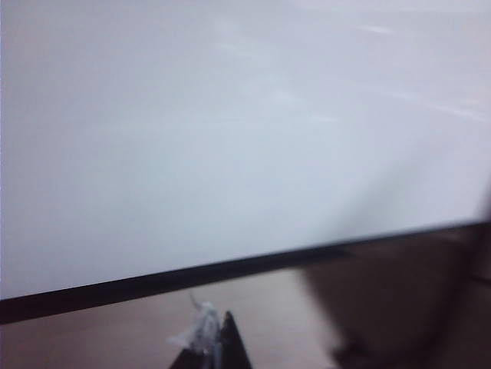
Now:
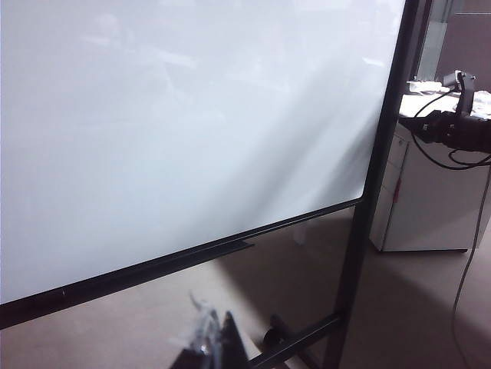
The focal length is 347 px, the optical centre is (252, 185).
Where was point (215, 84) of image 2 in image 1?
[338, 87]
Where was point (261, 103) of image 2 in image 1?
[381, 109]
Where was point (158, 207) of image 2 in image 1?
[267, 206]
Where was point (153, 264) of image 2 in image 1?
[255, 261]
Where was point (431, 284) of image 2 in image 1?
out of view
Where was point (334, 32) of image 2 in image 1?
[472, 35]
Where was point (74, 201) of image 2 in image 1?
[196, 192]
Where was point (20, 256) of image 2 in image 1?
[146, 237]
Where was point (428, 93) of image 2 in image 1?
out of view
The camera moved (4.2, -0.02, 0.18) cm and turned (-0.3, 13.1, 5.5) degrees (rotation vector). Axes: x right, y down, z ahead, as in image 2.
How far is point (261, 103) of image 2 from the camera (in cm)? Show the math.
In image 1: (381, 109)
Lens distortion: small
Without the rotation = (381, 109) rotated by (0.3, -13.1, -5.5) degrees = (289, 103)
Disparity in x = 289 − 261 = 28 px
Pixels from centre = 289 − 252 = 37 px
Depth = (focal length × move right − pixels from centre × move ahead) / disparity = (347 × 4.2 − 37 × 0.18) / 28 = (1457.4 − 6.66) / 28 = 1450.74 / 28 = 51.8 cm
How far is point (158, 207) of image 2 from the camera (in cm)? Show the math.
In image 1: (267, 206)
Lens distortion: small
Without the rotation = (267, 206) rotated by (0.3, -13.1, -5.5) degrees = (189, 207)
Disparity in x = 189 − 158 = 31 px
Pixels from centre = 189 − 252 = -63 px
Depth = (focal length × move right − pixels from centre × move ahead) / disparity = (347 × 4.2 − (-63) × 0.18) / 31 = (1457.4 − (-11.34)) / 31 = 1468.74 / 31 = 47.4 cm
